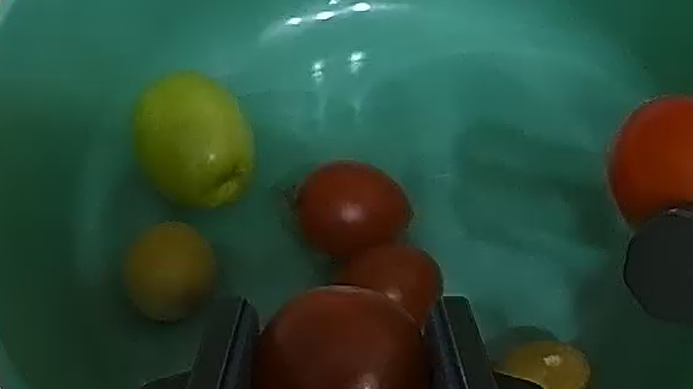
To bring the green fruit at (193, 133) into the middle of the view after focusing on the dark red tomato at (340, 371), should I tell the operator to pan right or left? Left.
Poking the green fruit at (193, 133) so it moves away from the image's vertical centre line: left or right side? Right.
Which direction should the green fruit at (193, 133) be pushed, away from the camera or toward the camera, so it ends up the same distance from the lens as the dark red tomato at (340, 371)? Toward the camera.
